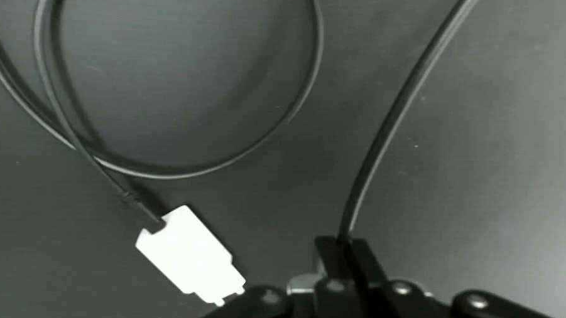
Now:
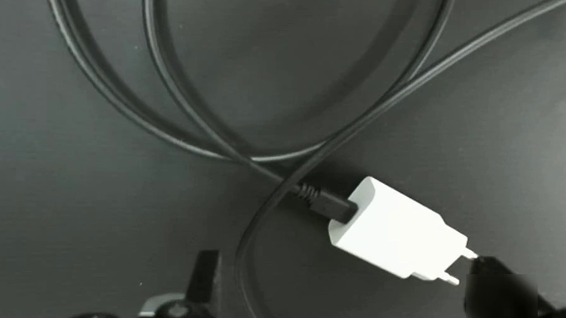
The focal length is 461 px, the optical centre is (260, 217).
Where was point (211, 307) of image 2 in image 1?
on the gripper
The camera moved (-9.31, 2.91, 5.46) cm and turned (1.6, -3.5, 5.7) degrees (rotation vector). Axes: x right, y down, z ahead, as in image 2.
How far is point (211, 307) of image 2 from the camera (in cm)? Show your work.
In image 1: it moves with the camera, so can't triangulate
Depth by eye ≈ 13.1 cm
